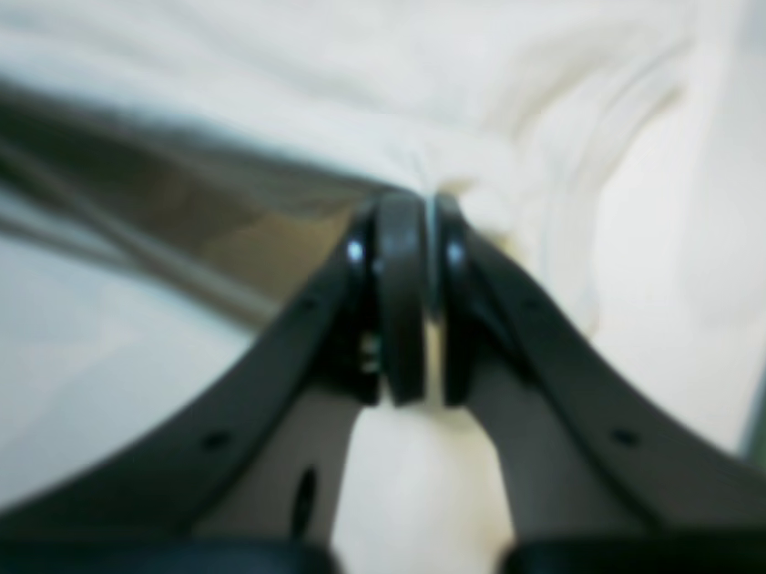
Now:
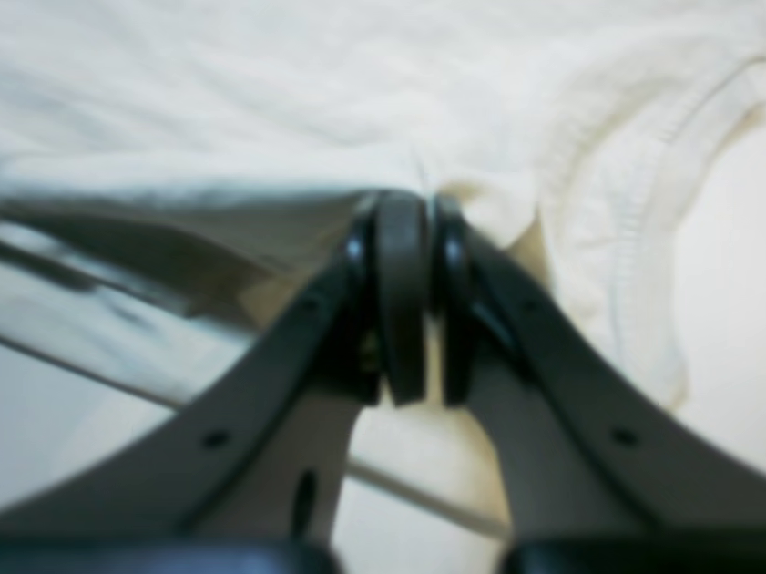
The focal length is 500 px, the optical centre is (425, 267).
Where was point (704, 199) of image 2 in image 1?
[625, 166]
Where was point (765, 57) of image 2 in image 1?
[688, 43]
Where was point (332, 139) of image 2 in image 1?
[306, 84]
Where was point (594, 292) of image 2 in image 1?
[528, 239]
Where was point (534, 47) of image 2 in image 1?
[493, 16]
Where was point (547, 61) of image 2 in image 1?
[504, 30]
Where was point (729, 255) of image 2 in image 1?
[641, 216]
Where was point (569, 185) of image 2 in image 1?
[515, 145]
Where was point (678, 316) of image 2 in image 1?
[595, 265]
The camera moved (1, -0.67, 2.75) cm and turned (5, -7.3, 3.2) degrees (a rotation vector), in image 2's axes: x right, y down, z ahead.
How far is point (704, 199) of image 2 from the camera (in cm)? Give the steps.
Match in image 1: (625, 166)
Lens distortion: small
Without the rotation = (625, 166) rotated by (-5, 7.3, -3.2) degrees = (694, 193)
Shift in x = 694 - 704 = -10 px
Pixels from centre = 694 - 425 = 269 px
Depth = (focal length * move right - pixels from centre * move ahead) / shift = (500 * 1 - 269 * 2.75) / (-10) = (500 - 739.75) / (-10) = -239.75 / (-10) = 24.0 cm
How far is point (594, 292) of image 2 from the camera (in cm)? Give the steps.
Match in image 1: (528, 239)
Lens distortion: small
Without the rotation = (528, 239) rotated by (-5, 7.3, -3.2) degrees = (596, 275)
Shift in y = 275 - 292 = -17 px
Pixels from centre = 275 - 267 = 8 px
Depth = (focal length * move down - pixels from centre * move ahead) / shift = (500 * (-0.67) - 8 * 2.75) / (-17) = (-335 - 22) / (-17) = -357 / (-17) = 21.0 cm
